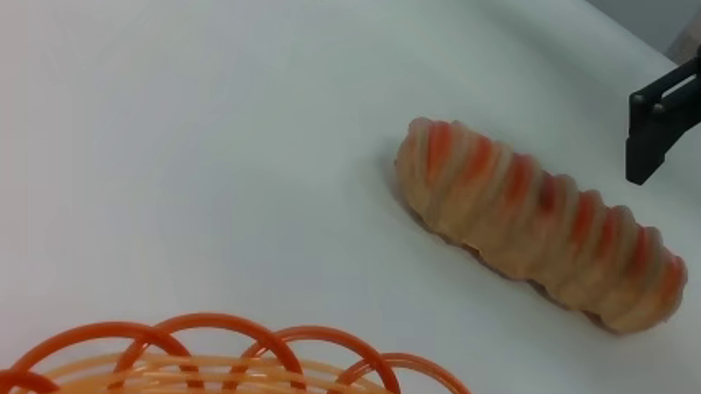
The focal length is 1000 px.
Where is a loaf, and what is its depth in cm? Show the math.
Pixel: (542, 232)
Opposite edges: (397, 152), (681, 302)
Apparent size = sqrt((681 - 397)**2 + (302 - 152)**2) = 321 px
True size ~ 13.3 cm
Depth = focal length * true size / apparent size = 1000 * 13.3 / 321 = 41.4 cm
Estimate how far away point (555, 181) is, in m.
0.418
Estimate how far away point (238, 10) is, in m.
0.484
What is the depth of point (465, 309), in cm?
38.7
